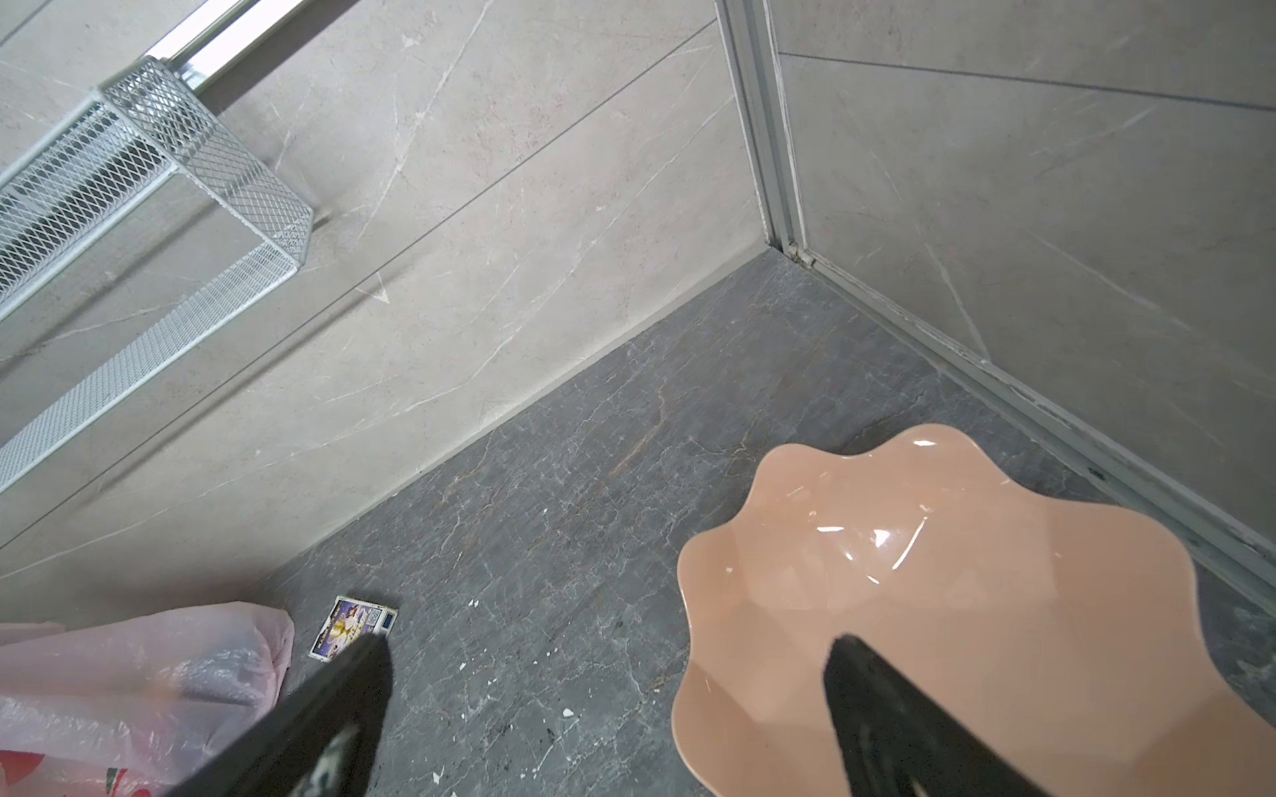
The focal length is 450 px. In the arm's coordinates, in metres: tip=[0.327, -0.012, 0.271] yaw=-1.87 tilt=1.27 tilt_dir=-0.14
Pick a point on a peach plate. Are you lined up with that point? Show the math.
Peach plate: at (1025, 599)
Spot straight below the gripper: (791, 778)
Offset right in the image ≈ 0.151 m
Offset up in the image ≈ 0.070 m
Image right, in the arm's axes = (cos(yaw), sin(yaw)) = (cos(-1.87), sin(-1.87)) = (-0.295, -0.956)
Image up, in the arm's axes = (-sin(yaw), cos(yaw)) = (0.956, -0.295)
Move = offset right × image right + offset up × image up = 0.151 × (-0.295, -0.956) + 0.070 × (0.956, -0.295) = (0.022, -0.165) m
Goal = tip + move = (0.327, -0.012) + (0.022, -0.165) = (0.349, -0.177) m
Distance to move = √(0.022² + (-0.165)²) = 0.166 m
Lined up (within 0.02 m)? 0.166 ≥ 0.02, so no
